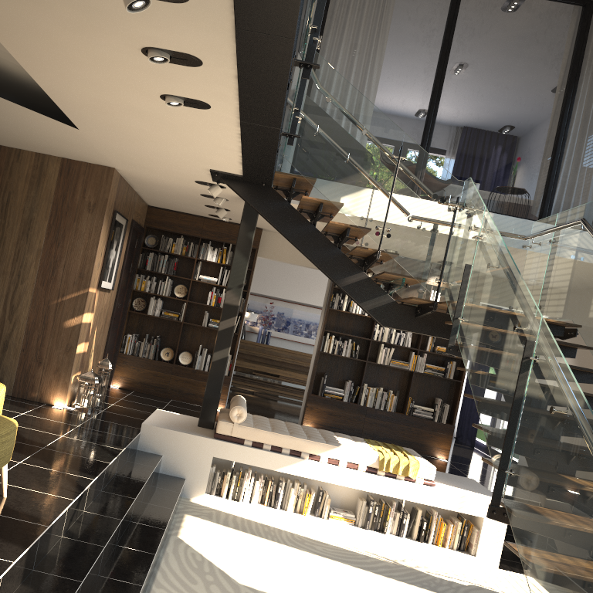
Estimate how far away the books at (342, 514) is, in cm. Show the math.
Endpoints: (329, 512), (355, 519)
True span ≈ 27.9 cm
Apparent span = √((355 - 329)² + (519 - 512)²) = 27 px
Focal length ≈ 680 px
Depth = focal length × true span / apparent span = 680 × 27.9 / 27 = 702.7 cm
